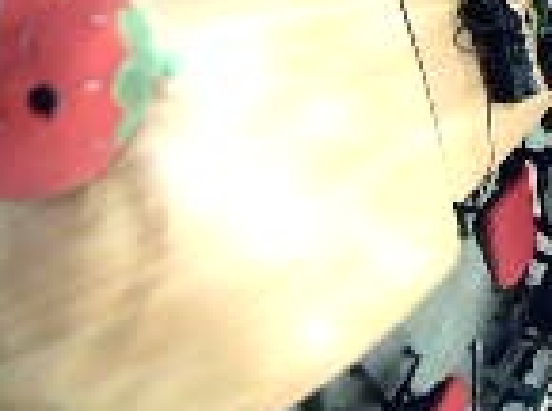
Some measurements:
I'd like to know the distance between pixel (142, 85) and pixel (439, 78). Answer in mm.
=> 370
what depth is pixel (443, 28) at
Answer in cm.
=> 31.3
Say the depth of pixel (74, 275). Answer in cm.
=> 17.1
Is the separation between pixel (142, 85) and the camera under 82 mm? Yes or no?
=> No
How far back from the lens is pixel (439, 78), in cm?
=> 32.4
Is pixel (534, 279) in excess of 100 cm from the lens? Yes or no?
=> Yes
